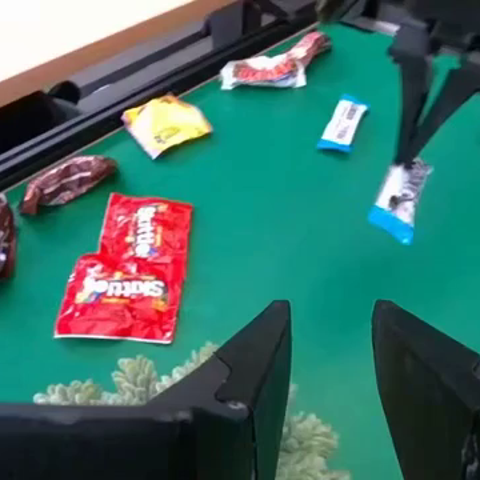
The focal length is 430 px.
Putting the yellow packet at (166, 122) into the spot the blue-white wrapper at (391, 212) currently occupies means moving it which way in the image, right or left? right
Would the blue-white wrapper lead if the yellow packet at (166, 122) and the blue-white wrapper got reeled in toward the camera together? yes
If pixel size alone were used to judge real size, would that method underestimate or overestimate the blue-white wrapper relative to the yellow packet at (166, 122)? overestimate
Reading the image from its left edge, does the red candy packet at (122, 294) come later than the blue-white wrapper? no
